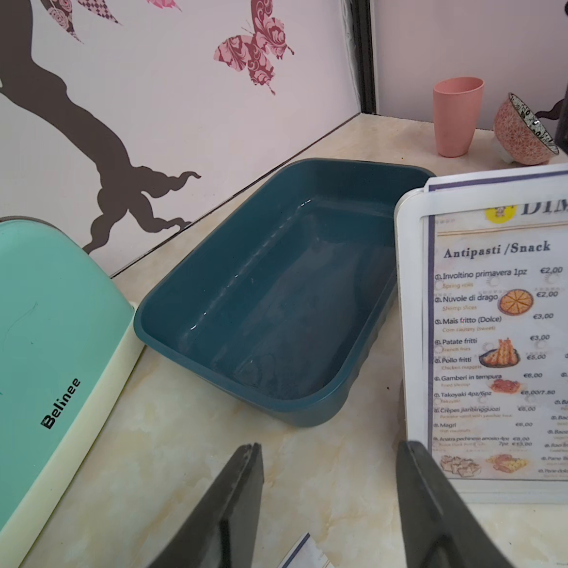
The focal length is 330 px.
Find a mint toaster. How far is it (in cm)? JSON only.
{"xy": [0, 346], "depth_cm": 25.4}
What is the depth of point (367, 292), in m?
0.399
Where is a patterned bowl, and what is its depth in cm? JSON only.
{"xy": [523, 142], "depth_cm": 46.9}
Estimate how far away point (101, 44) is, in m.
0.448
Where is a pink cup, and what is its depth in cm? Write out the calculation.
Position in the image: (455, 95)
Edges: (433, 117), (478, 117)
Size in the image = 478 − 433 = 45 px
True size ≈ 7.4 cm
Depth = focal length × true size / size in the image = 330 × 7.4 / 45 = 54.3 cm
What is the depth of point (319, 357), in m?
0.348
